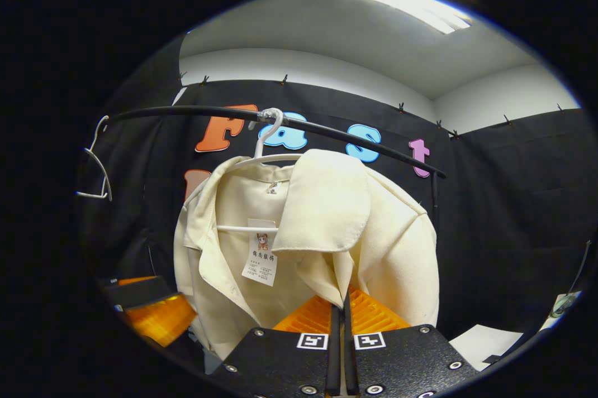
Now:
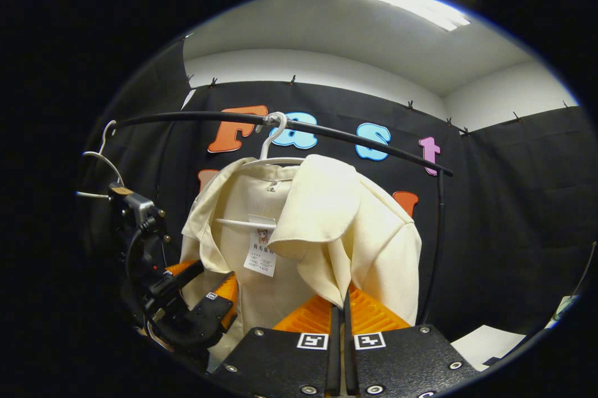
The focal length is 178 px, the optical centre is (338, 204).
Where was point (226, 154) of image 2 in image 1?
[213, 154]
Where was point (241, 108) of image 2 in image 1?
[231, 106]
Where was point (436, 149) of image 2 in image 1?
[426, 151]
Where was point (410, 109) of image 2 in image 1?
[401, 111]
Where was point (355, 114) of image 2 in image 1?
[346, 115]
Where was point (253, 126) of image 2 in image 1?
[244, 124]
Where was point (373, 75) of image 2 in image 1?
[364, 76]
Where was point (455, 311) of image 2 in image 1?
[447, 312]
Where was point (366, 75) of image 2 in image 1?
[358, 76]
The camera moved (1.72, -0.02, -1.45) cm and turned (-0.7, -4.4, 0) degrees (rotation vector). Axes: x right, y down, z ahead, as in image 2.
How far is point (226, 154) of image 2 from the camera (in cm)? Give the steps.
In image 1: (213, 154)
Lens distortion: too large to triangulate
Depth ≈ 72.8 cm
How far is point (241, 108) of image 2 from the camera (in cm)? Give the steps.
In image 1: (231, 106)
Lens distortion: too large to triangulate
Depth ≈ 77.2 cm
